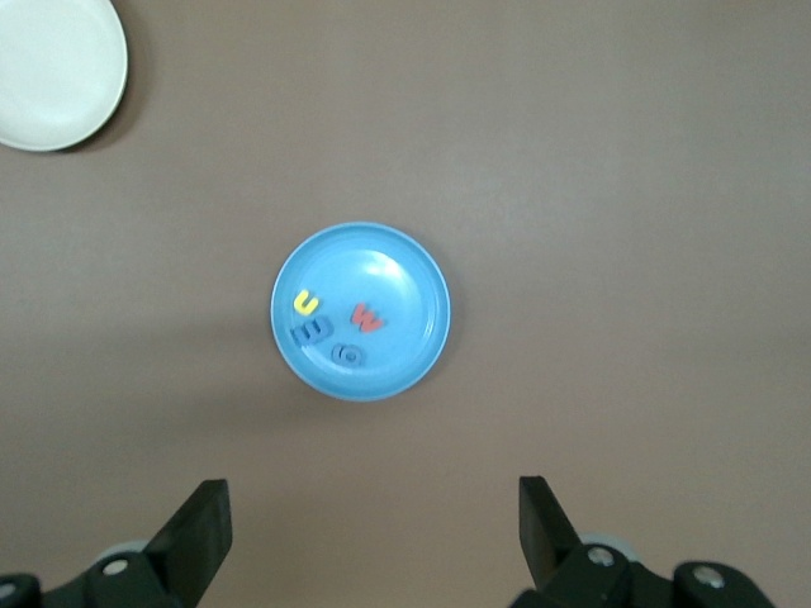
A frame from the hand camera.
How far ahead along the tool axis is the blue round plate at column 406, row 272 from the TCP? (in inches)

Approximately 15.6 in

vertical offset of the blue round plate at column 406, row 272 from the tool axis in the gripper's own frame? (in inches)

Up: 2.0 in

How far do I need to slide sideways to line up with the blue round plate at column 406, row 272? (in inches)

Right: 0.5 in

